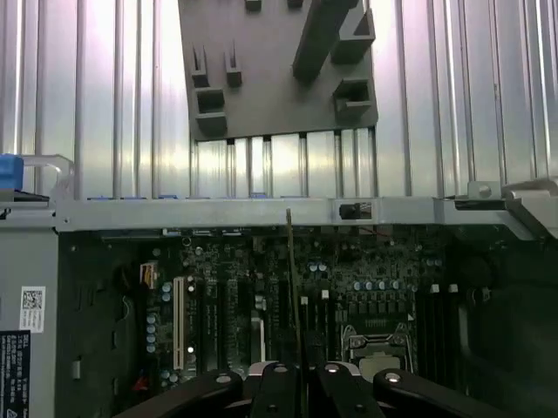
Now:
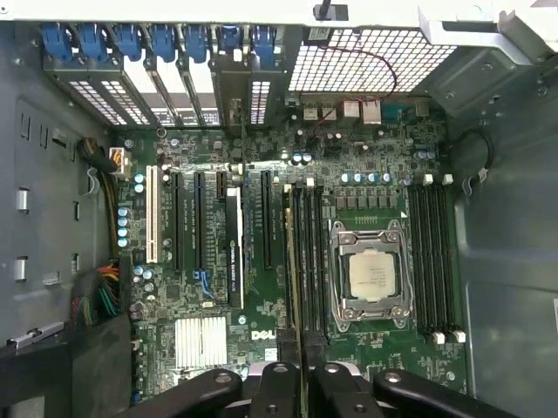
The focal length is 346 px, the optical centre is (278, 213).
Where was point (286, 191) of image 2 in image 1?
[303, 303]
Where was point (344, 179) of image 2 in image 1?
[356, 288]
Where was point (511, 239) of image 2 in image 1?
[510, 364]
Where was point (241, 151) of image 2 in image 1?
[261, 260]
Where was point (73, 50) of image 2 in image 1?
hidden
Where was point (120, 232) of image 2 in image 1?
[149, 339]
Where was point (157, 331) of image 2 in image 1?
out of view
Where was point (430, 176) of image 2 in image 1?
[436, 286]
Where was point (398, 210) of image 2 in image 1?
[405, 313]
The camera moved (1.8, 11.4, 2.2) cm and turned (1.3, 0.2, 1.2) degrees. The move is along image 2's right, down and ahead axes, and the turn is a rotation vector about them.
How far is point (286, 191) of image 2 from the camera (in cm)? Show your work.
Match in image 1: (303, 303)
Lens distortion: small
Without the rotation = (303, 303) rotated by (-1.3, -0.2, -1.2) degrees = (304, 311)
Disparity in y = 311 − 191 = 120 px
Pixels from centre = 311 − 213 = 98 px
Depth = (focal length × move down − pixels from centre × move ahead) ÷ disparity = (346 × 11.4 − 98 × 2.2) ÷ 120 = (3944.4 − 215.6) ÷ 120 = 3728.8 ÷ 120 = 31.1 cm
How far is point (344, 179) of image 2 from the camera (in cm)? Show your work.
Match in image 1: (356, 288)
Lens distortion: small
Without the rotation = (356, 288) rotated by (-1.3, -0.2, -1.2) degrees = (357, 295)
Disparity in y = 295 − 179 = 116 px
Pixels from centre = 295 − 213 = 82 px
Depth = (focal length × move down − pixels from centre × move ahead) ÷ disparity = (346 × 11.4 − 82 × 2.2) ÷ 116 = (3944.4 − 180.4) ÷ 116 = 3764 ÷ 116 = 32.4 cm
